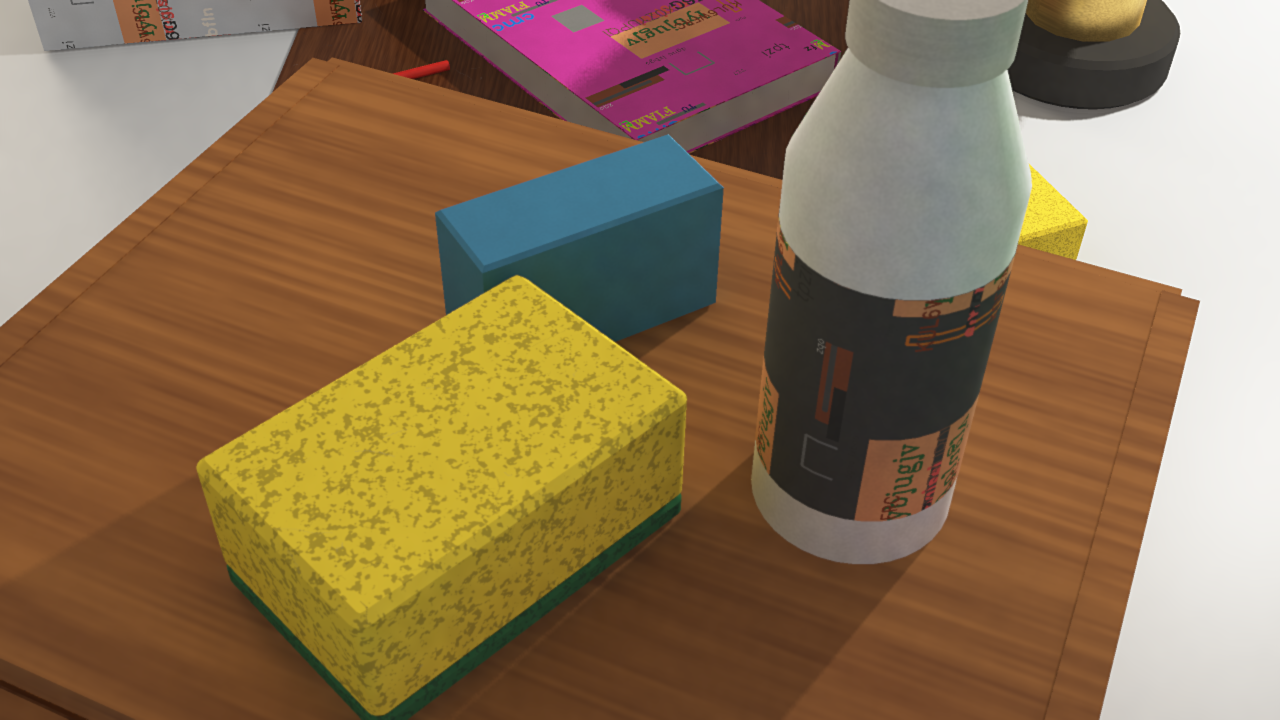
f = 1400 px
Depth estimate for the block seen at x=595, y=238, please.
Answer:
33.7 cm
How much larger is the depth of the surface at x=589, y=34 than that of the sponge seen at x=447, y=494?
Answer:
60.9 cm
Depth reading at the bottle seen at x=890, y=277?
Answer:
25.7 cm
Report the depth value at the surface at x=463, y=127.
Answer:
43.5 cm
